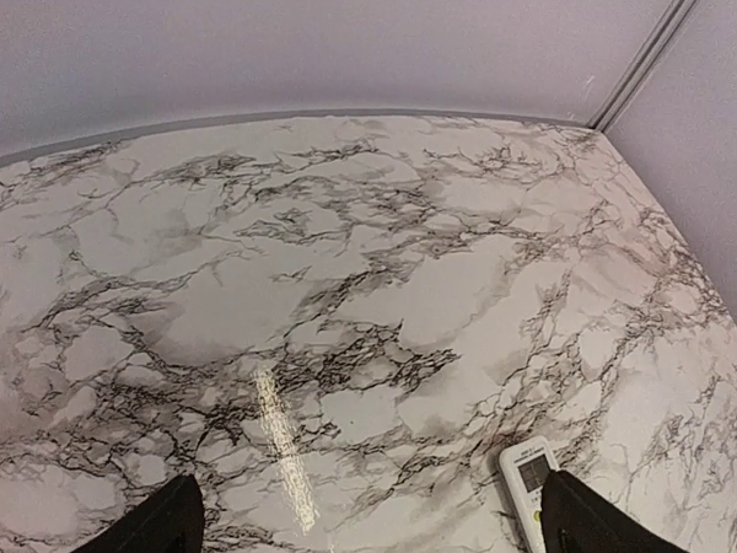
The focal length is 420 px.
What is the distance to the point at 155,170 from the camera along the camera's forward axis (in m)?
0.369

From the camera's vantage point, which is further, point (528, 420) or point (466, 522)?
point (528, 420)

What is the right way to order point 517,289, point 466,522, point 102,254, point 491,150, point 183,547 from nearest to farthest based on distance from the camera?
point 183,547 < point 466,522 < point 102,254 < point 517,289 < point 491,150

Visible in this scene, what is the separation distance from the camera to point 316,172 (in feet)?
1.376

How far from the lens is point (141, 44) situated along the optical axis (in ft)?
1.114

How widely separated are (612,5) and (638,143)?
296 millimetres

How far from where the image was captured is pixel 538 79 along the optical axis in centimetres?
58.8

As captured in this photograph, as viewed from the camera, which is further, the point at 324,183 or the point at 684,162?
the point at 684,162

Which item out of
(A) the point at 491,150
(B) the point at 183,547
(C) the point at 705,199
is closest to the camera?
(B) the point at 183,547

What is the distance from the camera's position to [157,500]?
7.5cm

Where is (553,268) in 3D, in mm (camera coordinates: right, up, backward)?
(207, 10, -434)

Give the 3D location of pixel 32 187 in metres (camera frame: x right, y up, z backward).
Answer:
(-0.340, 0.093, -0.319)

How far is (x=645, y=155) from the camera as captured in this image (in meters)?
0.668

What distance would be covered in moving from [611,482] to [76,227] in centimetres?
54.2

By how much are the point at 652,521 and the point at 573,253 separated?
1.039ft

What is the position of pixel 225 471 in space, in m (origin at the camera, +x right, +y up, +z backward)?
(-0.096, -0.129, -0.244)

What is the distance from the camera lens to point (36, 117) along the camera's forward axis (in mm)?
337

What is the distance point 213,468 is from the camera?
243mm

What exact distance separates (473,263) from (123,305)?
32.1 centimetres

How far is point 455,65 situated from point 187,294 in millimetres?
455

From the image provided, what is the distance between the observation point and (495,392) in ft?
1.084

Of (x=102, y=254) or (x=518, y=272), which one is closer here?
(x=102, y=254)

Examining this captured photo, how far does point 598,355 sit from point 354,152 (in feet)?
1.130
